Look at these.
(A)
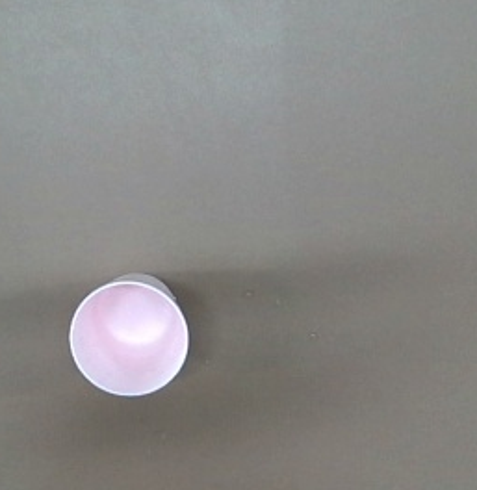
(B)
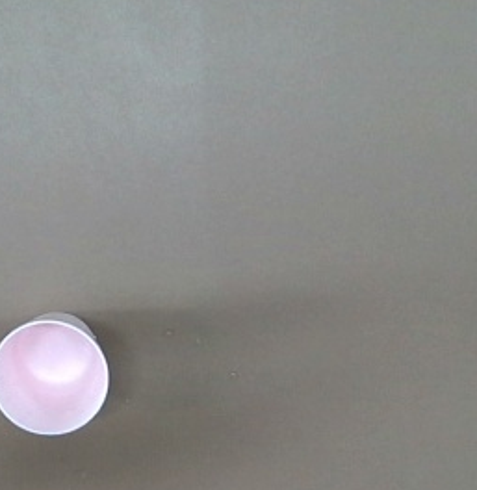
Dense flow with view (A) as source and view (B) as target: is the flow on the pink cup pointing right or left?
left
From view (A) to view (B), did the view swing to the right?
yes
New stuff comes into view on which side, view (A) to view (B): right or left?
right
